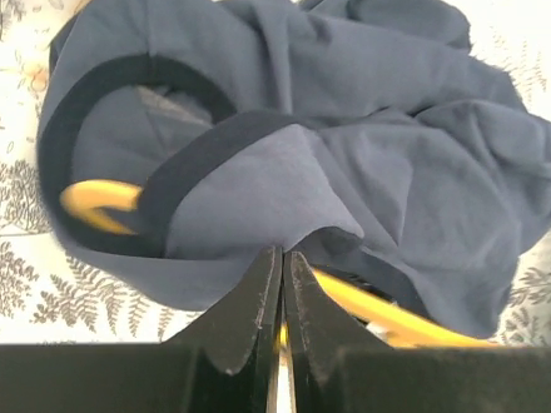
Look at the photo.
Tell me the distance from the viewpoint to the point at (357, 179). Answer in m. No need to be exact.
About 0.29 meters.

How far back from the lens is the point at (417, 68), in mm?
It's 317 millimeters away.

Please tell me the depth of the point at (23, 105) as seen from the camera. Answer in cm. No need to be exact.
Close to 29 centimeters.

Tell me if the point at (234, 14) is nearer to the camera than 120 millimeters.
No

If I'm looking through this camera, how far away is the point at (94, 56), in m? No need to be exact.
Roughly 0.27 meters from the viewpoint.

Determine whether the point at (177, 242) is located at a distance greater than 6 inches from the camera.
Yes

